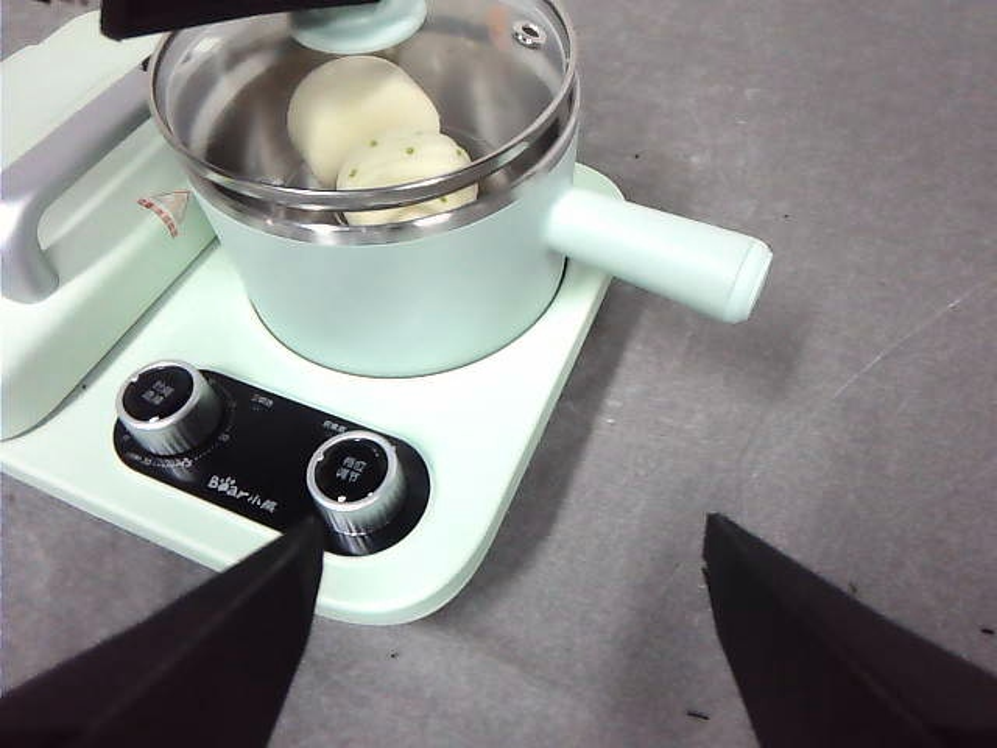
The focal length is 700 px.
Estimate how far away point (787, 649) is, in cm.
9.1
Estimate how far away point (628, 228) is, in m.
0.261
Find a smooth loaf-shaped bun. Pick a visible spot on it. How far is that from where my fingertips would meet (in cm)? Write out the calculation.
Where the fingertips would meet: at (516, 540), depth: about 12.3 cm
Smooth loaf-shaped bun: at (351, 100), depth: about 29.9 cm
Forward = object depth - fingertip depth = 29.9 - 12.3 = 17.6 cm
Right of the fingertips: about -6.9 cm
Down from the fingertips: about -14.5 cm
Distance = sqrt(forward^2 + right^2 + down^2) = sqrt(17.6^2 + (-6.9)^2 + (-14.5)^2) = 23.8 cm
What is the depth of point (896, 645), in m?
0.079
